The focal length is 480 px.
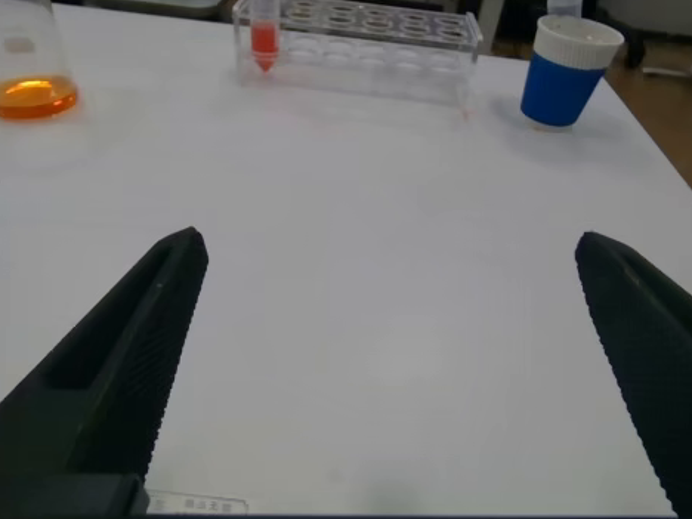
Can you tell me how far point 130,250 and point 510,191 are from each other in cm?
29.9

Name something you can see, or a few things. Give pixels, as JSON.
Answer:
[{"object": "slim clear red-liquid tube", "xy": [262, 34]}]

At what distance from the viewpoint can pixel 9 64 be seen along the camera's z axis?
0.39 m

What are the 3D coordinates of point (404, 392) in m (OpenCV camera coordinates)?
(0.032, 0.072, 0.257)

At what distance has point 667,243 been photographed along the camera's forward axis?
37.2cm

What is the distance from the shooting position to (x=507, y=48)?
2778mm

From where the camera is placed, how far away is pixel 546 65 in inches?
17.79

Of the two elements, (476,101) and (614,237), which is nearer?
(614,237)

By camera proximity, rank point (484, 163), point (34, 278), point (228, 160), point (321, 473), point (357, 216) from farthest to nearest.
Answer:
point (484, 163) > point (228, 160) > point (357, 216) > point (34, 278) > point (321, 473)

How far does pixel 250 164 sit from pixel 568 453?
1.009 feet

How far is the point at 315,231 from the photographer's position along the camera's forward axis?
0.35m

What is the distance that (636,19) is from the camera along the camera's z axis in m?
3.15

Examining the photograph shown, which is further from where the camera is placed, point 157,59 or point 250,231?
point 157,59

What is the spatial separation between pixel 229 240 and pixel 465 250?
0.546 feet

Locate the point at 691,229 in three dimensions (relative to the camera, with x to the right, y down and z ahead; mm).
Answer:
(285, -24, 387)

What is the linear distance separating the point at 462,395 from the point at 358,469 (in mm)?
71

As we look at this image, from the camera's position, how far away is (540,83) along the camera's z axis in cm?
46.6

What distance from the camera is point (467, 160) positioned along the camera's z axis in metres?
0.43
